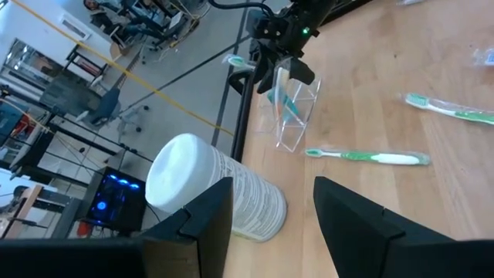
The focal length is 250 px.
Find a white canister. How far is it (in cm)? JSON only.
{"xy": [191, 165], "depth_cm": 30.0}
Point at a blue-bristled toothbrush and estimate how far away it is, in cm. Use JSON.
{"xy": [400, 158], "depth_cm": 35.0}
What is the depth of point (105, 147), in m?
3.099
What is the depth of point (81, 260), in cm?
3.6
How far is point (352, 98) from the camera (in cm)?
45.9
